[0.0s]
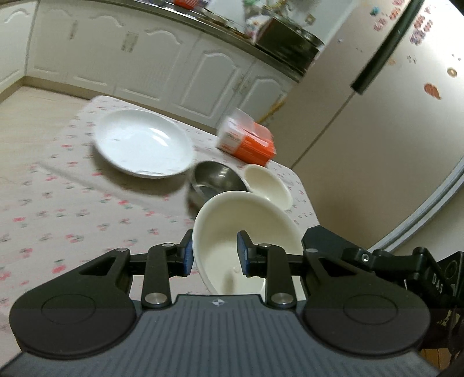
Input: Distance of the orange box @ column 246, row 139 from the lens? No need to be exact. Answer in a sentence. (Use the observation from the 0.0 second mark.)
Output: Its depth is about 18 inches.
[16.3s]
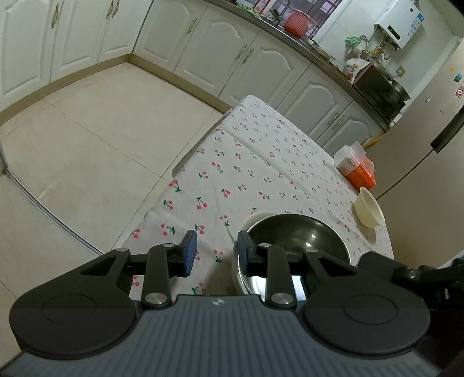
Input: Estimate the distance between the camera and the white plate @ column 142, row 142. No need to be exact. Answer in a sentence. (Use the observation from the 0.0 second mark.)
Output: It's about 13 inches away.
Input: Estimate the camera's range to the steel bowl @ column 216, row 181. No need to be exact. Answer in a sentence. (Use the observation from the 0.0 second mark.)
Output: The steel bowl @ column 216, row 181 sits about 14 inches away.
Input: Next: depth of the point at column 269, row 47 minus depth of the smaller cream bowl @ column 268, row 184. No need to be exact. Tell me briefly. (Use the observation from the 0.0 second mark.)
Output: About 32 inches further away.
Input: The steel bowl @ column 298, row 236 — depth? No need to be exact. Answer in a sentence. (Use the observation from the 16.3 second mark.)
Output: I'd estimate 8 inches.
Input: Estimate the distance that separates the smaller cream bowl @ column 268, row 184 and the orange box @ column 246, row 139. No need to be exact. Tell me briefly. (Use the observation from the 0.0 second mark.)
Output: Somewhere around 4 inches.
